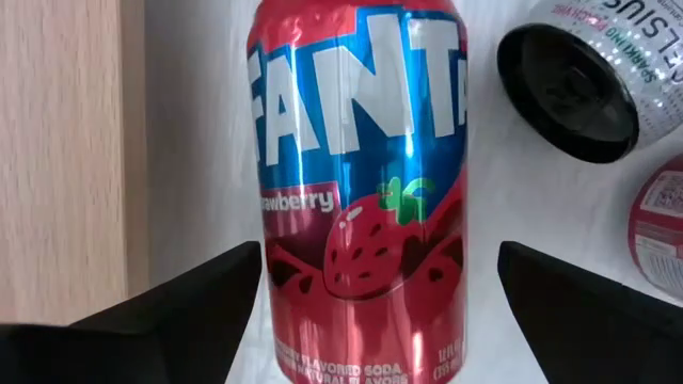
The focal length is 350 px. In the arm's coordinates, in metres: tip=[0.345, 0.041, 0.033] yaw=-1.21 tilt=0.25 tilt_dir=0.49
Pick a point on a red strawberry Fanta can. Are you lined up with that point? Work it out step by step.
Red strawberry Fanta can: pixel (358, 192)
Going straight down, the gripper lands at: (376, 255)
Offset right in the picture ≈ -0.005 m
Offset up in the picture ≈ 0.022 m
Picture right, in the arm's axes = (cos(yaw), sin(yaw)) = (cos(-1.21), sin(-1.21)) = (0.353, -0.936)
Picture up, in the arm's axes = (-sin(yaw), cos(yaw)) = (0.936, 0.353)
Move = offset right × picture right + offset up × picture up = -0.005 × (0.353, -0.936) + 0.022 × (0.936, 0.353) = (0.019, 0.012) m
Goal = tip + move = (0.345, 0.041) + (0.019, 0.012) = (0.364, 0.053) m
Distance to move = √(0.019² + 0.012²) = 0.022 m
Lined up (within 0.02 m)? 0.022 ≥ 0.02, so no
